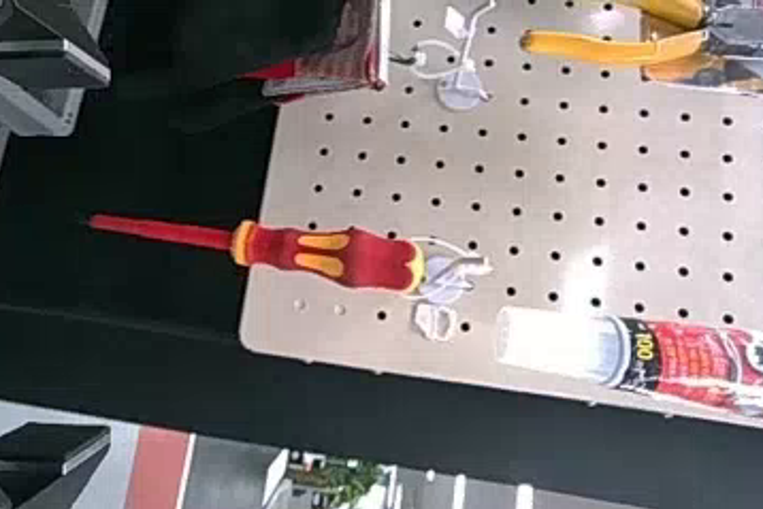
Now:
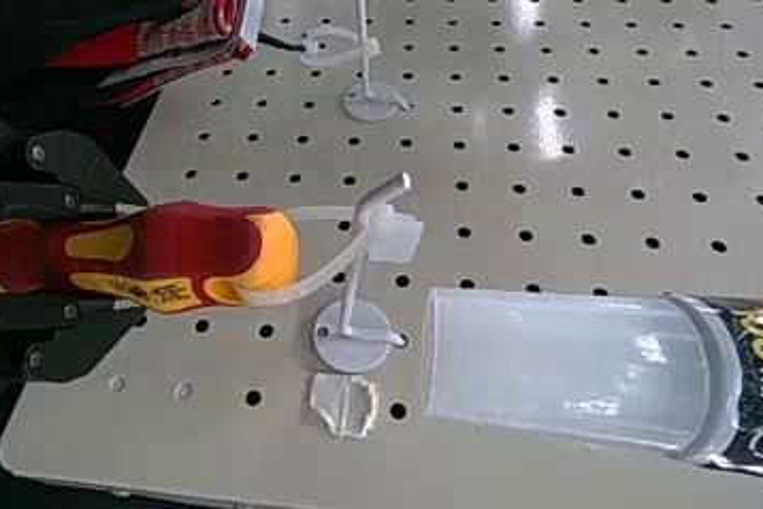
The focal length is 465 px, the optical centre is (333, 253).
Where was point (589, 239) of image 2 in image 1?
[601, 220]
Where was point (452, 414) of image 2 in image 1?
[510, 363]
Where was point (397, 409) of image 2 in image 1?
[464, 326]
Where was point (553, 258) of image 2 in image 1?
[573, 234]
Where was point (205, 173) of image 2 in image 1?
[334, 152]
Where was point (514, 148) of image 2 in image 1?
[563, 140]
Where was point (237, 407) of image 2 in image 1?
[372, 321]
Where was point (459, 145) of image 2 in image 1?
[522, 135]
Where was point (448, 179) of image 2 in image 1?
[511, 167]
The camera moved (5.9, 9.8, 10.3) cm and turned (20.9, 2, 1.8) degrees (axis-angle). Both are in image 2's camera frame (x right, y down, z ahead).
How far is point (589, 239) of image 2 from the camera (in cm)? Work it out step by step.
Same point in image 1: (601, 220)
Lens distortion: small
With the camera's turn undone = (601, 220) rotated by (-20.9, -2, -1.8) degrees = (591, 384)
Parallax in y = 384 - 239 = 145 px
Pixels from centre = 384 - 253 = 131 px
Depth = (focal length * move down - pixels from centre * move ahead) / parallax = (465 * 9.8 - 131 * 10.3) / 145 = (4557 - 1349.3) / 145 = 3207.7 / 145 = 22.1 cm
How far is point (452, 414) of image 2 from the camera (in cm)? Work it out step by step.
Same point in image 1: (510, 363)
Lens distortion: small
With the camera's turn undone = (510, 363) rotated by (-20.9, -2, -1.8) degrees = (527, 559)
Parallax in y = 559 - 414 = 145 px
Pixels from centre = 559 - 253 = 306 px
Depth = (focal length * move down - pixels from centre * move ahead) / parallax = (465 * 9.8 - 306 * 10.3) / 145 = (4557 - 3151.8) / 145 = 1405.2 / 145 = 9.7 cm
